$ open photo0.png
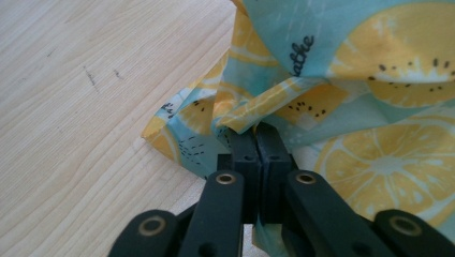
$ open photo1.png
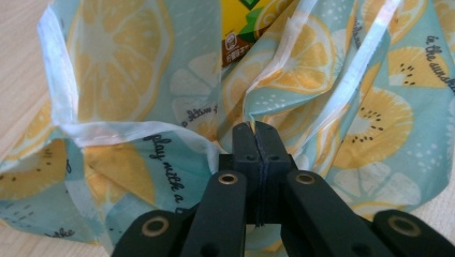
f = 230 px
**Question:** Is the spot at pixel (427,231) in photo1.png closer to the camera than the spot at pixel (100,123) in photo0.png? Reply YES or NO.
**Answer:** YES

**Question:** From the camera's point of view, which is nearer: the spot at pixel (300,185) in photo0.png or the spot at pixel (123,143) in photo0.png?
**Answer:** spot at pixel (300,185) in photo0.png

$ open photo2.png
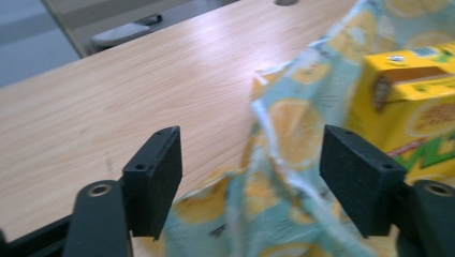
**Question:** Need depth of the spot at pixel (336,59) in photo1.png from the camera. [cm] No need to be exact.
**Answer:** 11

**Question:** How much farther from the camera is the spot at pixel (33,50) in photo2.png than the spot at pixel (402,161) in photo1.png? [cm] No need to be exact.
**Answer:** 98

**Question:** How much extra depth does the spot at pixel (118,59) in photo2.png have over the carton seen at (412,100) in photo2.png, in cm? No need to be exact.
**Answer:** 29

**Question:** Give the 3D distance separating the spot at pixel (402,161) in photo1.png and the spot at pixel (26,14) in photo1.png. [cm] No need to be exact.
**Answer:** 29

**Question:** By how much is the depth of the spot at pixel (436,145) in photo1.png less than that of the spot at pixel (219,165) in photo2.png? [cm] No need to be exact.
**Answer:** 12

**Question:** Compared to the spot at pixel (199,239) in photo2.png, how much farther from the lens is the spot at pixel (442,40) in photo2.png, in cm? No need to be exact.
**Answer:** 4

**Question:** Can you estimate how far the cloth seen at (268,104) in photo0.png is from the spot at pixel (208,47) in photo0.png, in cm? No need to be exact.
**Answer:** 10

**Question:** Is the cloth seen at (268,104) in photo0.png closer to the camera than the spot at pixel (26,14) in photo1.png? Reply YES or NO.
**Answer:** YES

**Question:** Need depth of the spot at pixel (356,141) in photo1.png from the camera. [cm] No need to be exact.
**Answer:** 11

